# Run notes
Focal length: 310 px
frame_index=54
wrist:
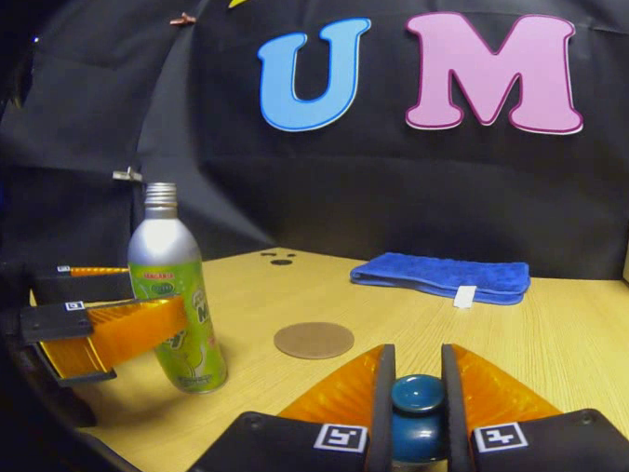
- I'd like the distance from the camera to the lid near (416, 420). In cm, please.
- Approx. 8.7 centimeters
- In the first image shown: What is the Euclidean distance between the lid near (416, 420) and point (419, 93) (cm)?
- Approx. 68.5 centimeters
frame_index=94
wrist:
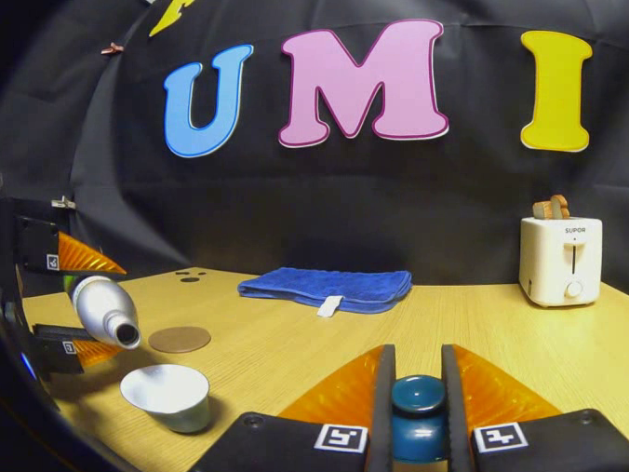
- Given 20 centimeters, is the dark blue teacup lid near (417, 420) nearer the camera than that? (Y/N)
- Y
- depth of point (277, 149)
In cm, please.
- Approx. 71.5 centimeters
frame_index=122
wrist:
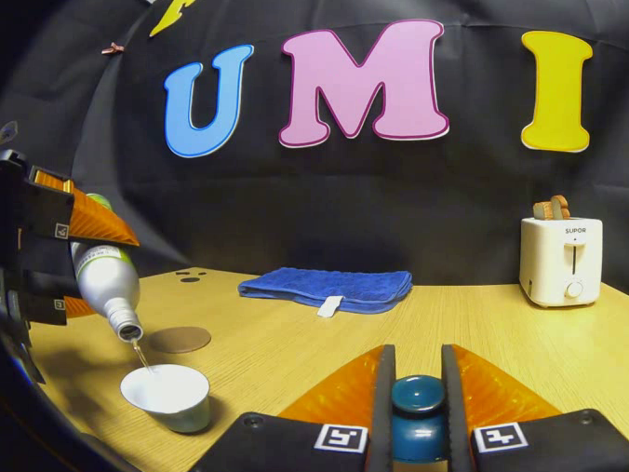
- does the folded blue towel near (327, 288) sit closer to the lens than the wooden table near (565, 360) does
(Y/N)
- N
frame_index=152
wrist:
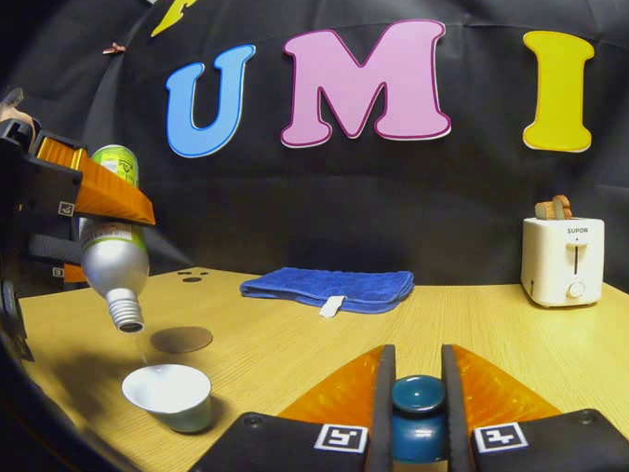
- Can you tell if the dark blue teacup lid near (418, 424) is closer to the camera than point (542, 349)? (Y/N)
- Y
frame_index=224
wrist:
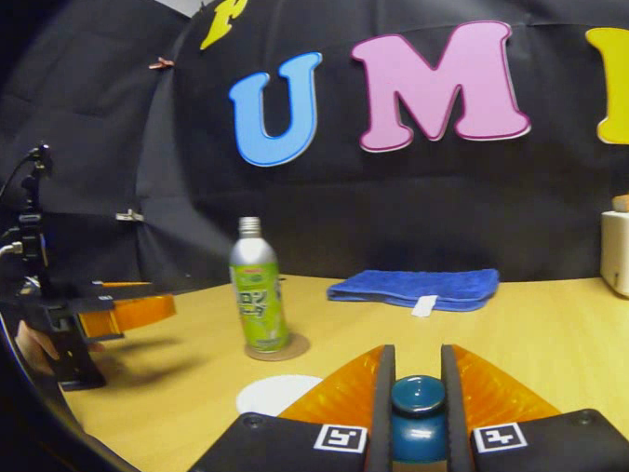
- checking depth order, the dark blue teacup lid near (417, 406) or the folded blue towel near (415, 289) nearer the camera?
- The dark blue teacup lid
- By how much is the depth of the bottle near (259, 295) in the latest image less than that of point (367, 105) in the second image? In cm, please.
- 19.2 centimeters
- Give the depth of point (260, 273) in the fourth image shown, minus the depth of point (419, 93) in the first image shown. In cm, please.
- 29.3 centimeters
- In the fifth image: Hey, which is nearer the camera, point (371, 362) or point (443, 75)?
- Point (371, 362)
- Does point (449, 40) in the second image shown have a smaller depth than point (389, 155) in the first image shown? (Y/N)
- Y
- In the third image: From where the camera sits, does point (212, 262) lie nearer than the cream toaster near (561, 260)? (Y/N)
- N
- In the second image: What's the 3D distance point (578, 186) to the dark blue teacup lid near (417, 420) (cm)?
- Approx. 66.0 centimeters
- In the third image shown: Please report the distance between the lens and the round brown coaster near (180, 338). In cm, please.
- Approx. 43.3 centimeters
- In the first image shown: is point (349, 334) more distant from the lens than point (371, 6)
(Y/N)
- N
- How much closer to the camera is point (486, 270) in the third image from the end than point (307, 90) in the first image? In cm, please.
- 12.6 centimeters
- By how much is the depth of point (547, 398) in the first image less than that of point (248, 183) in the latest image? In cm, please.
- 78.3 centimeters
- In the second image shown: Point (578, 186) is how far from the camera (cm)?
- Approx. 44.3 centimeters
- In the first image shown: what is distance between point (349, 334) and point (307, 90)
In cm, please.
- Approx. 68.2 centimeters
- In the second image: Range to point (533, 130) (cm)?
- Approx. 45.2 centimeters
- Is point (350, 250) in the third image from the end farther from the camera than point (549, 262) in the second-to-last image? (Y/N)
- Y
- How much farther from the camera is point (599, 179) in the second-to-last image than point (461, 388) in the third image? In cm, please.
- 31.4 centimeters
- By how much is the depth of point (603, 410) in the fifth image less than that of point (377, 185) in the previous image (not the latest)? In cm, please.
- 52.5 centimeters
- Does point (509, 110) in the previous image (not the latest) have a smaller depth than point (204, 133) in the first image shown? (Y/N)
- Y
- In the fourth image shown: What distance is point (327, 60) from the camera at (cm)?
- Approx. 59.7 centimeters
